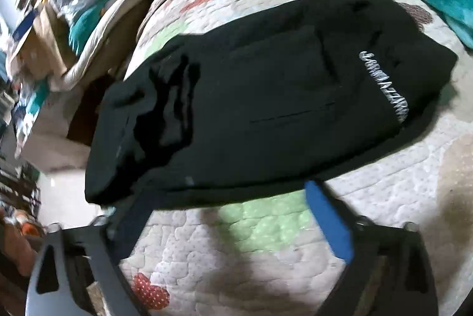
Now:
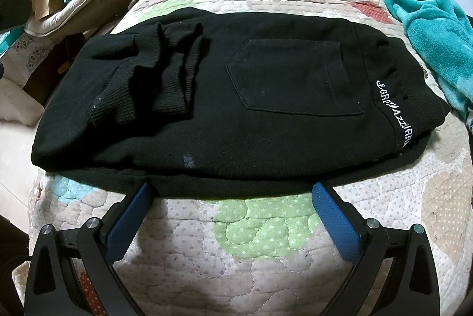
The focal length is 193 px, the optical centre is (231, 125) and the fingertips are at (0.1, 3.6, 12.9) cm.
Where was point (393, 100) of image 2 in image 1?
[384, 70]
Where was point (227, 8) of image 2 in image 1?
[214, 20]
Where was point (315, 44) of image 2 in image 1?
[290, 35]
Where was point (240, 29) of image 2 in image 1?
[221, 44]
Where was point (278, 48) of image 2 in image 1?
[256, 52]
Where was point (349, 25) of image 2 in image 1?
out of view
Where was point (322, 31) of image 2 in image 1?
[295, 17]
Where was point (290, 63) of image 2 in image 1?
[267, 65]
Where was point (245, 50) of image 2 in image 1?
[228, 64]
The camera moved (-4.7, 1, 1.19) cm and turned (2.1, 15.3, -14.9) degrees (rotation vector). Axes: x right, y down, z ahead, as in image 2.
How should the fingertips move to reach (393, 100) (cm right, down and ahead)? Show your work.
Same point in image 1: (384, 70)
Lens distortion: too large to triangulate
Estimated depth ≈ 11.1 cm
Right of the camera ≈ 12.7 cm
Down from the camera ≈ -2.0 cm
From the fingertips = (right, down, depth) - fingertips = (12.7, -2.0, 11.1) - (0.1, 3.6, 12.9) = (12.6, -5.6, -1.8) cm
Between the fingers? no
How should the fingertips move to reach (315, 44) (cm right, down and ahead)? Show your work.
Same point in image 1: (290, 35)
Lens distortion: significant, but it mostly cancels in the depth
With the camera's turn undone = (290, 35) rotated by (-2.1, -15.3, 14.9) degrees = (255, 59)
Disparity in x = 255 - 315 = -60 px
Pixels from centre = 255 - 231 = 24 px
Depth = (focal length * move right - pixels from centre * move ahead) / disparity = (193 * (-4.7) - 24 * 1.19) / (-60) = (-907.1 - 28.56) / (-60) = -935.66 / (-60) = 15.6 cm
Right of the camera ≈ 7.8 cm
Down from the camera ≈ -7.5 cm
From the fingertips = (right, down, depth) - fingertips = (7.8, -7.5, 15.6) - (0.1, 3.6, 12.9) = (7.7, -11.1, 2.7) cm
Between the fingers? no
